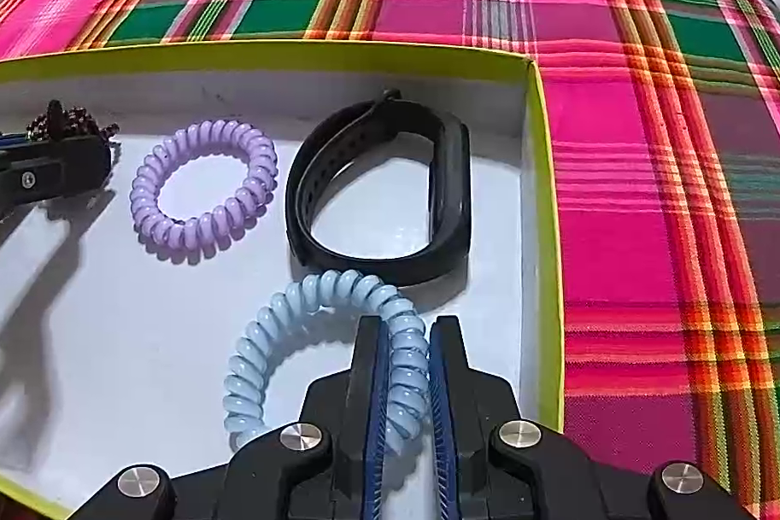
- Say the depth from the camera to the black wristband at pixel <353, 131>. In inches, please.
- Estimated at 6.5 in.
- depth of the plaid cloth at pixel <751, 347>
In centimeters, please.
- Maybe 12.8 cm.
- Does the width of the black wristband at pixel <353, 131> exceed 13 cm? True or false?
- false
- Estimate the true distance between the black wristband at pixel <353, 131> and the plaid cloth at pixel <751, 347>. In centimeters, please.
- 14.1 cm
